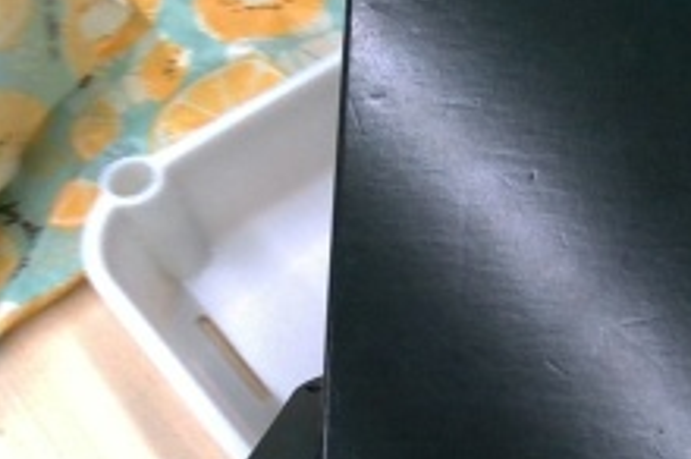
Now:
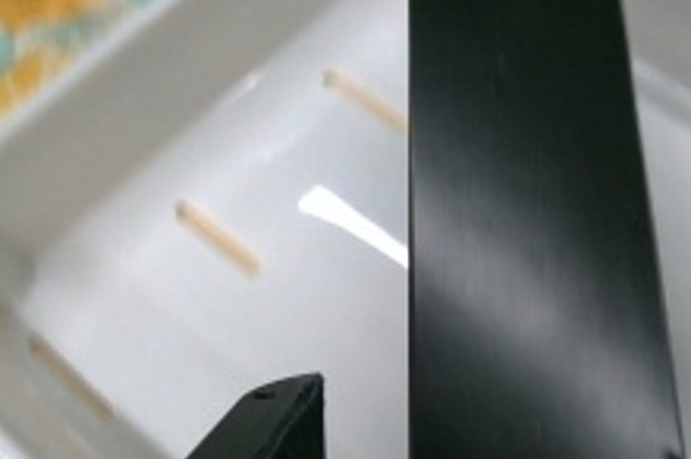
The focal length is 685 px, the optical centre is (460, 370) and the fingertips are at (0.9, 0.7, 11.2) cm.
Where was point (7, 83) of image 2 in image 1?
[218, 81]
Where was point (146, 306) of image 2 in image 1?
[306, 300]
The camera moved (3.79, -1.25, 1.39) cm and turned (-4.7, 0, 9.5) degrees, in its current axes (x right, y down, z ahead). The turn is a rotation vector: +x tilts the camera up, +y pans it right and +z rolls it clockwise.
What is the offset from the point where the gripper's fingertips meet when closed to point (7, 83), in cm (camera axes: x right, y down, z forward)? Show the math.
In image 1: (218, 81)
Lens distortion: small
Without the rotation = (218, 81) rotated by (4.7, 0, -9.5) degrees = (158, 59)
Parallax in x = 158 − 7 = 151 px
Pixels from centre = 158 − 460 = -302 px
Depth = (focal length × move right − pixels from centre × move ahead) / parallax = (685 × 3.79 − (-302) × 1.39) / 151 = (2596.15 − (-419.78)) / 151 = 3015.93 / 151 = 20.0 cm
Right of the camera ≈ -13.4 cm
Down from the camera ≈ -8.5 cm
From the fingertips = (right, down, depth) − fingertips = (-13.4, -8.5, 20.0) − (0.9, 0.7, 11.2) = (-14.3, -9.2, 8.8) cm
Would closing now pinch that exact spot? no
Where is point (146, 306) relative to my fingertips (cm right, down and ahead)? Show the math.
In image 1: (306, 300)
Lens distortion: small
Without the rotation = (306, 300) rotated by (4.7, 0, -9.5) degrees = (290, 270)
Parallax in x = 290 − 146 = 144 px
Pixels from centre = 290 − 460 = -170 px
Depth = (focal length × move right − pixels from centre × move ahead) / parallax = (685 × 3.79 − (-170) × 1.39) / 144 = (2596.15 − (-236.3)) / 144 = 2832.45 / 144 = 19.7 cm
Right of the camera = (x − centre x) × depth / focal length = (146 − 460) × 19.7 / 685 = -9.0 cm
Down from the camera = (y − centre y) × depth / focal length = (306 − 370) × 19.7 / 685 = -1.8 cm
From the fingertips = (right, down, depth) − fingertips = (-9.0, -1.8, 19.7) − (0.9, 0.7, 11.2) = (-9.9, -2.5, 8.5) cm
Would closing now pinch that exact spot? no
